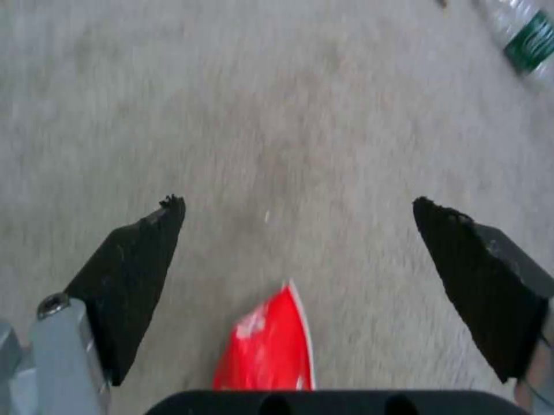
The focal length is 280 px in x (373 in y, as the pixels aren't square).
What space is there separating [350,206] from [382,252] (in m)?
0.045

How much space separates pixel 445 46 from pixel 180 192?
41.5 cm

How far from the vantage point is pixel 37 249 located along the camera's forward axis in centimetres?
16.5

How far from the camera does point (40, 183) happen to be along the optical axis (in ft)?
0.573

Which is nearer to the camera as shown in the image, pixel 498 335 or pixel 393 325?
pixel 498 335

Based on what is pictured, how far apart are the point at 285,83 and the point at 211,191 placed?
116mm

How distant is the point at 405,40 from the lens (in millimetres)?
374

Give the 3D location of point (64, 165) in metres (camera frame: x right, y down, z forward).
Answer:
(-0.140, -0.021, 0.182)

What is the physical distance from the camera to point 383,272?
0.843 feet

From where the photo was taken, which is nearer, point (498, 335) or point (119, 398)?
point (498, 335)

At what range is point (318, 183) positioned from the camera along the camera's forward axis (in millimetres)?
257

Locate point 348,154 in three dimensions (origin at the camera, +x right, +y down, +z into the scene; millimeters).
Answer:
(71, -40, 280)

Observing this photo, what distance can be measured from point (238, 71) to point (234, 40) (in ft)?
0.087

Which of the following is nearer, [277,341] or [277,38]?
[277,341]

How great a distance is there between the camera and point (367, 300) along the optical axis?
243 millimetres

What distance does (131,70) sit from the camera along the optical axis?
0.217m

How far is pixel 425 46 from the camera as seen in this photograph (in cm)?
39.0

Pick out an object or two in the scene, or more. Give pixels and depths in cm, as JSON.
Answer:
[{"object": "red-and-white carton", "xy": [268, 343], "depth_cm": 17.1}]
